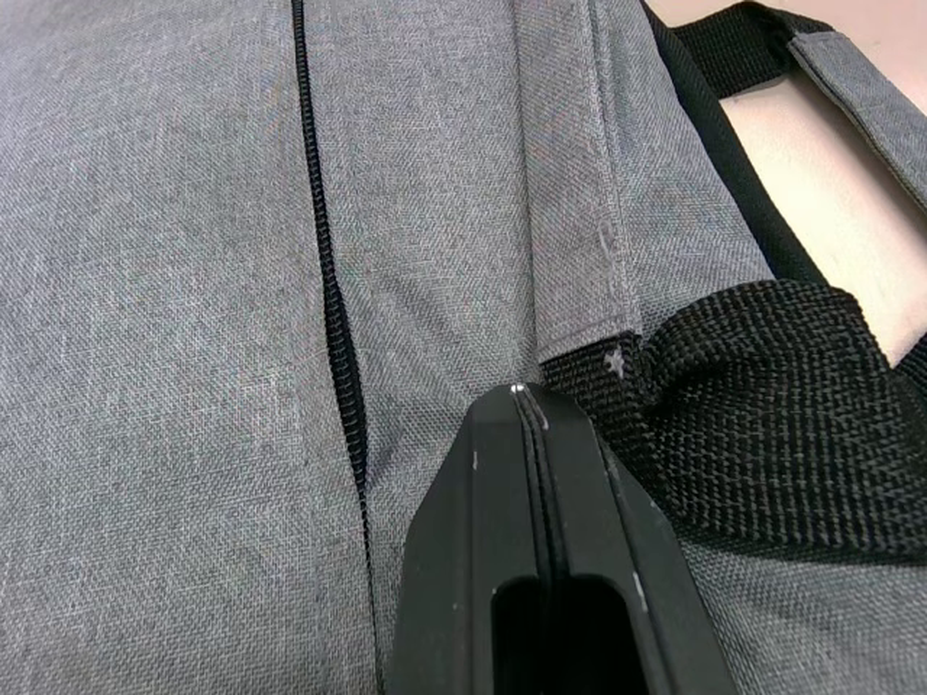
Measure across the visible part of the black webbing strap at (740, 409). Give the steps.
Actual size ≈ 3.8 cm
Opposite edges: (727, 536), (753, 284)
Apparent size = √((753 - 727)² + (536 - 284)²) = 253 px
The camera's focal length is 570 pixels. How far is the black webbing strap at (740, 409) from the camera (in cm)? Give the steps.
Depth = focal length × actual size / apparent size = 570 × 3.8 / 253 = 8.6 cm
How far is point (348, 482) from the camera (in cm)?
9.1
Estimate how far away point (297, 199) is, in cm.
11.6
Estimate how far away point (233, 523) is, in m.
0.089
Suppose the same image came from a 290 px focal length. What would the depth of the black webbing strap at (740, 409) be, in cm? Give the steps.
Depth = focal length × actual size / apparent size = 290 × 3.8 / 253 = 4.4 cm
